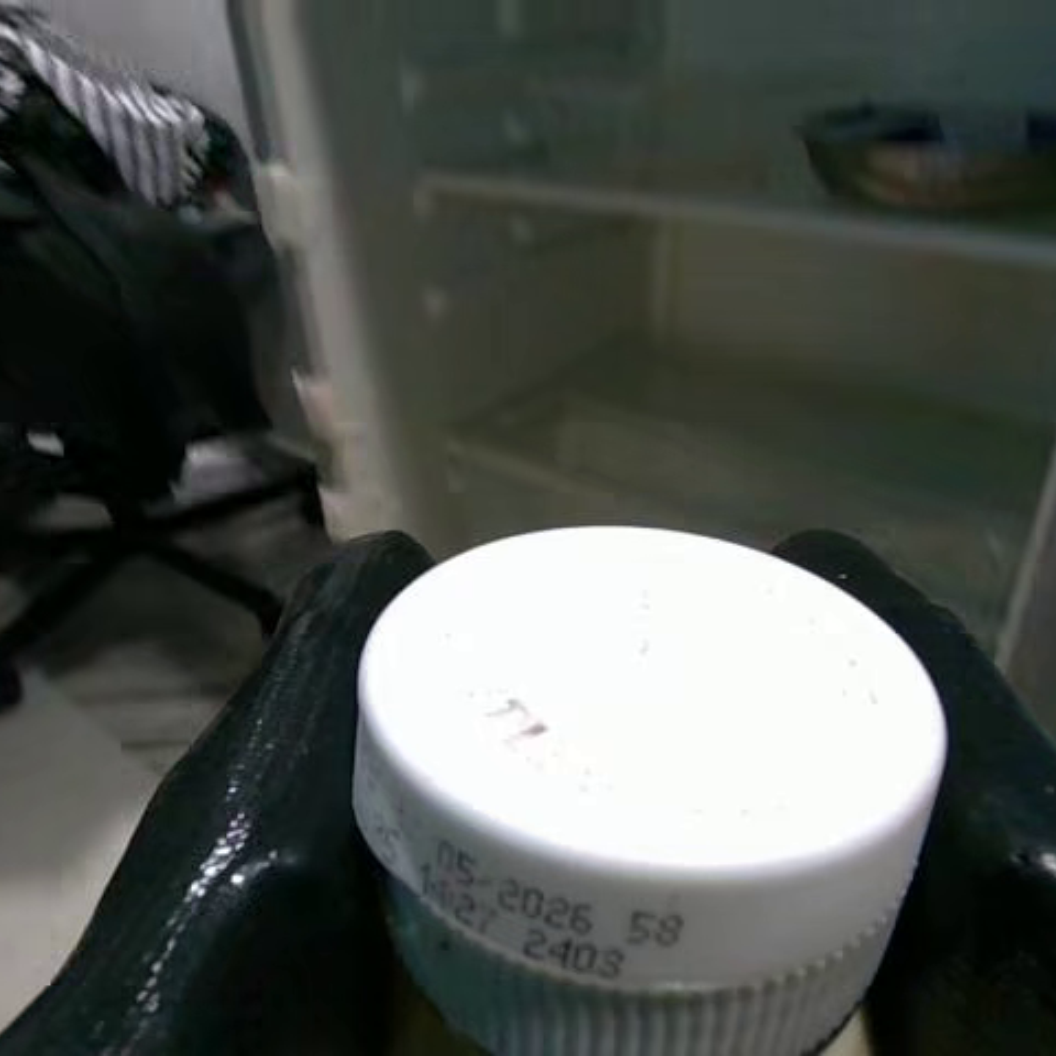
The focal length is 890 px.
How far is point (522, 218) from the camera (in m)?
0.639
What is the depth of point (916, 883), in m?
0.061
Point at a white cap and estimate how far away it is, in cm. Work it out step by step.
Location: (654, 757)
Opposite edges: (362, 701), (914, 859)
Span in pixels = sqrt((914 - 362)^2 + (859 - 701)^2) = 574 px
True span: about 3.7 cm
Depth = focal length * true span / span in pixels = 890 * 3.7 / 574 = 5.7 cm
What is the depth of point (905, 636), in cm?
7.0
